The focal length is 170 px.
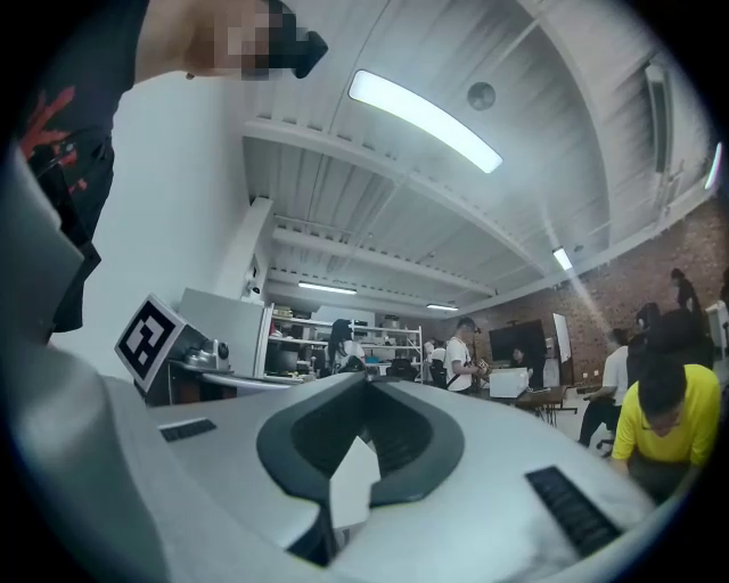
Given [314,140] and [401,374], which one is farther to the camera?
[401,374]

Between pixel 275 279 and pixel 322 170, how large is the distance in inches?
114.77

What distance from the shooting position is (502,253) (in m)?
2.70

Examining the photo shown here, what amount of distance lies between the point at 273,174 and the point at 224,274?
1191 mm

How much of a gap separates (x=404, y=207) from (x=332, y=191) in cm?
91.7

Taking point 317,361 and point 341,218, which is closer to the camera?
point 341,218

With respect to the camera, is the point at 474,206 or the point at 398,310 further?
the point at 398,310

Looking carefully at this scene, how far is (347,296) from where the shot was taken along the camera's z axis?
4.46 metres

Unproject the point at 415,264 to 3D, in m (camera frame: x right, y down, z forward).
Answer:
(0.982, -0.445, 3.239)

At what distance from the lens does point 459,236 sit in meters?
2.44

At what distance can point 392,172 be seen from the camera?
1.39 m

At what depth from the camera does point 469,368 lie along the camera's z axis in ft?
5.17

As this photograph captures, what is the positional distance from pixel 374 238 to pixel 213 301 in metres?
2.27

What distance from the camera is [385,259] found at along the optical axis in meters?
2.98

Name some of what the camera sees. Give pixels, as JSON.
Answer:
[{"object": "paper cup", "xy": [344, 484]}]

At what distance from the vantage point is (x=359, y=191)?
183.8cm

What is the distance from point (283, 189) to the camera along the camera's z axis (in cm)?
177.4

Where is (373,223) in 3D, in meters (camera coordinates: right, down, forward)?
(0.104, -0.768, 1.992)
